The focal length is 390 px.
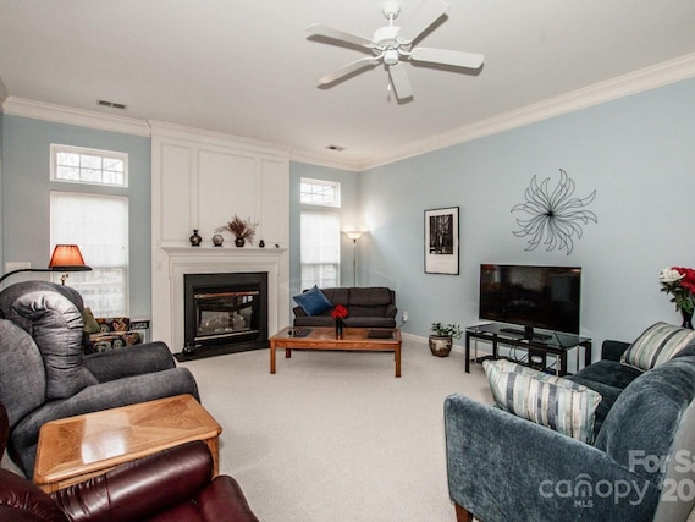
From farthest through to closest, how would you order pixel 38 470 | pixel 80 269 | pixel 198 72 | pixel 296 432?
pixel 198 72, pixel 296 432, pixel 80 269, pixel 38 470

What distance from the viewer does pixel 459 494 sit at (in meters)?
1.90

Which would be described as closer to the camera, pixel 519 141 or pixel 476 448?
pixel 476 448

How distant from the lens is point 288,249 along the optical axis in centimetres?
640

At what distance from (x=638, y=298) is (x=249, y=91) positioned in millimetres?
4375

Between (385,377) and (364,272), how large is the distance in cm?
298

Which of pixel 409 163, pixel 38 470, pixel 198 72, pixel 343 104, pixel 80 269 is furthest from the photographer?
pixel 409 163

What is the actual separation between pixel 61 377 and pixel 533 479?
2343mm

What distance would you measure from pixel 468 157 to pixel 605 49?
7.10 ft

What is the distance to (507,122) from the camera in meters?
4.71

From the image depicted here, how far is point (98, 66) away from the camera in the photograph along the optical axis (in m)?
3.69

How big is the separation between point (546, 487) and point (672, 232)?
3.06 metres

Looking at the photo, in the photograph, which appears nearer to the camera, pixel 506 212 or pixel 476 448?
pixel 476 448

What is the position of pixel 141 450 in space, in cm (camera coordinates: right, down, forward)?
(-90, 83, 176)

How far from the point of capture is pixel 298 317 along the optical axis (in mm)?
5684

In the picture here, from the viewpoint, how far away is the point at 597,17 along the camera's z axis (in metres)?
2.74

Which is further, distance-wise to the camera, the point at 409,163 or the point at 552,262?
the point at 409,163

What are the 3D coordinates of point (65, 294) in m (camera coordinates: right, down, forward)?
(-2.22, 0.26, 3.21)

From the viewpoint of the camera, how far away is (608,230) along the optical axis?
3851 millimetres

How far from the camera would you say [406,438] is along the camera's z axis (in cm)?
292

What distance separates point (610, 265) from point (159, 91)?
16.3 ft

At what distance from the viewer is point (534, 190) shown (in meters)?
4.48

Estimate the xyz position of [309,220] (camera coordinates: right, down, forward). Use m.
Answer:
(-0.64, -0.69, 6.76)
